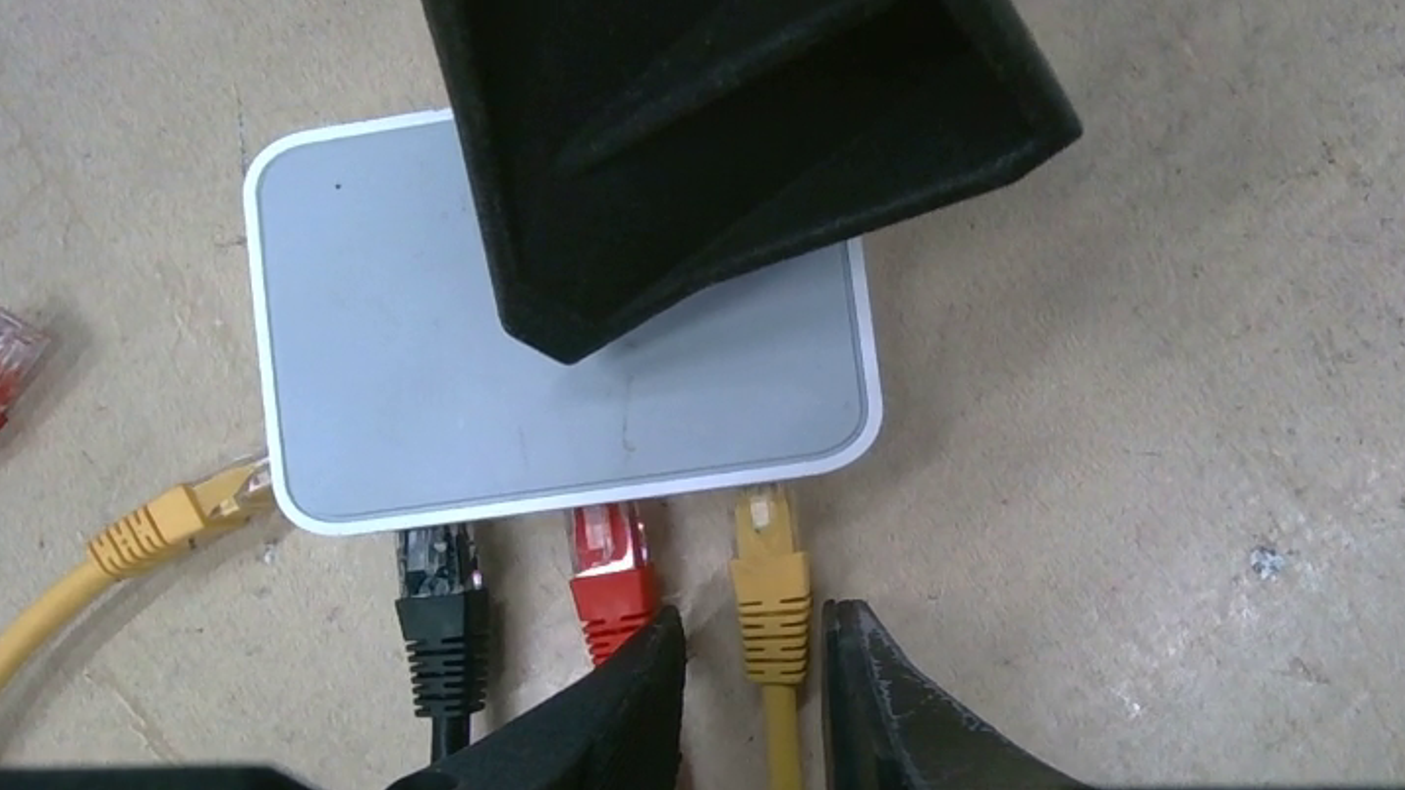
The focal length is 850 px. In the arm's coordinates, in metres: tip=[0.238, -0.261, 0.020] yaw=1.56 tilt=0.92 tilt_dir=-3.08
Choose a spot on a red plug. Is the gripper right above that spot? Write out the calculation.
Red plug: at (2, 340)
Where the gripper would land: (765, 613)
Offset right in the picture ~ -0.143 m
Offset up in the picture ~ 0.048 m
Picture right, in the arm's axes = (cos(yaw), sin(yaw)) = (cos(1.56), sin(1.56)) = (0.011, 1.000)
Picture up, in the arm's axes = (-sin(yaw), cos(yaw)) = (-1.000, 0.011)
Move = offset right * picture right + offset up * picture up = -0.143 * (0.011, 1.000) + 0.048 * (-1.000, 0.011) = (-0.050, -0.142) m
New position = tip + move = (0.238, -0.261) + (-0.050, -0.142) = (0.188, -0.403) m
Length of the move = sqrt((-0.050)**2 + (-0.142)**2) = 0.151 m
Lined up (within 0.02 m)? 0.151 >= 0.02, so no
